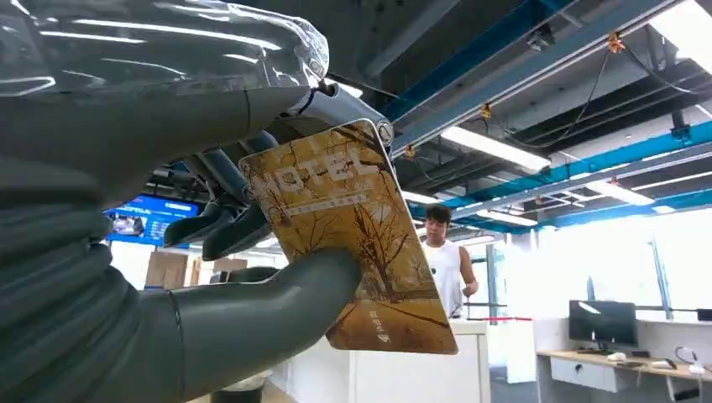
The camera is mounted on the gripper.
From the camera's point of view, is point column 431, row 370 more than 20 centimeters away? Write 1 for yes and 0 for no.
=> 1
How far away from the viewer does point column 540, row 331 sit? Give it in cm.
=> Roughly 248.1 centimeters from the viewpoint.
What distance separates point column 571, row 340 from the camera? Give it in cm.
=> Depth: 251.4 centimeters.
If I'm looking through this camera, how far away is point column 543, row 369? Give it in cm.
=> Close to 243.3 centimeters.
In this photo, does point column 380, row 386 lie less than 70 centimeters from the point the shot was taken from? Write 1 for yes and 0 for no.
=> 1
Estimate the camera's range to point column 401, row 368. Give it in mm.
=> Point column 401, row 368 sits about 427 millimeters away.
